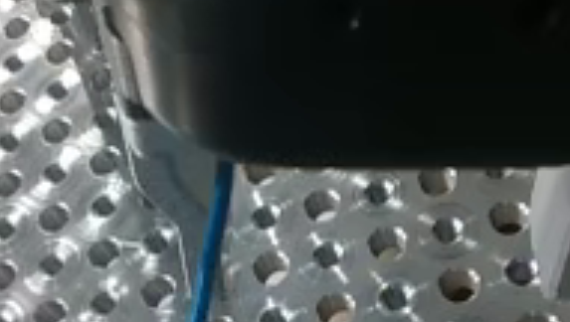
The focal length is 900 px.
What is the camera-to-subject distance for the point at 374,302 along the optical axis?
20.1 centimetres

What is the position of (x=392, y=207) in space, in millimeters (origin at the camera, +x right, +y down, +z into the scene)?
(25, 11, 214)

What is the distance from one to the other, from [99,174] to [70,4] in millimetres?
65

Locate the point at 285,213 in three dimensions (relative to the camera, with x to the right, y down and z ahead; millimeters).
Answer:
(0, 13, 221)

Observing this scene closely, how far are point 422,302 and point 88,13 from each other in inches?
5.53

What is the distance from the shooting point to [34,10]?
285 mm

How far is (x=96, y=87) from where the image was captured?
10.28 inches

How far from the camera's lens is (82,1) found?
281 mm

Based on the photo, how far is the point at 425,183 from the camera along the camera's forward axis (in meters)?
0.22

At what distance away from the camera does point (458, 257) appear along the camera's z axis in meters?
0.20

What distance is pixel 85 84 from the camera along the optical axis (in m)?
0.26

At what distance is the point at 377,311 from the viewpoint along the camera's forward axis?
0.20 metres

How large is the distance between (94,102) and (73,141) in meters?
0.01

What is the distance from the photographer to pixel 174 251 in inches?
8.80

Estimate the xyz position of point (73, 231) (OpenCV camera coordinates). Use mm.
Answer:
(-55, 18, 236)

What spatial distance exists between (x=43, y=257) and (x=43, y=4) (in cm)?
8.9
